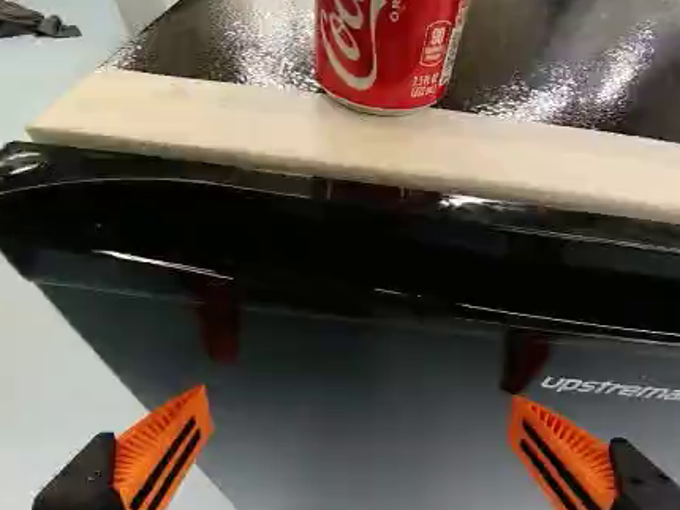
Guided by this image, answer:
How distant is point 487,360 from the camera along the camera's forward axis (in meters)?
0.147

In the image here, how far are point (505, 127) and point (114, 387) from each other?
99.1 cm

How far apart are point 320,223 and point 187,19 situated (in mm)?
177

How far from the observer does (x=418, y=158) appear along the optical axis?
14.8 cm

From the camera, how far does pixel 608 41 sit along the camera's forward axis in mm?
271

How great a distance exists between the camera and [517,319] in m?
0.130

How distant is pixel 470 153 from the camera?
0.499 ft

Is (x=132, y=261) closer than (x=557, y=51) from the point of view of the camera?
Yes

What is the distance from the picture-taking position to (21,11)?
2.333 m

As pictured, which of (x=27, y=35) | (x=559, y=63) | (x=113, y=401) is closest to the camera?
(x=559, y=63)

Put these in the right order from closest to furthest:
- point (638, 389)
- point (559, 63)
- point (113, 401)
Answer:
point (638, 389), point (559, 63), point (113, 401)

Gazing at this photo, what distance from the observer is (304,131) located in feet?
0.512

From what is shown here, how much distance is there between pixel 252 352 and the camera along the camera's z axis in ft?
0.534

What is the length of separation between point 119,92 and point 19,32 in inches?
115.06

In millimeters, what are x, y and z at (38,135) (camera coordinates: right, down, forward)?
(-108, -42, 150)

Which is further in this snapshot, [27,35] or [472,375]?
[27,35]

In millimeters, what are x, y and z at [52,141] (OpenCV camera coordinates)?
(-103, -40, 149)

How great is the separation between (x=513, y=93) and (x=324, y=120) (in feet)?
0.331

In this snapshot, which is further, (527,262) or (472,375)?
(472,375)

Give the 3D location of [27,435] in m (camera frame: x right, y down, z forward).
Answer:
(-0.661, 0.381, 0.783)

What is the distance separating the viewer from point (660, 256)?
0.126m

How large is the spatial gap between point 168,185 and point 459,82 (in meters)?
0.148

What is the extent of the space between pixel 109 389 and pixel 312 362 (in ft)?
2.997
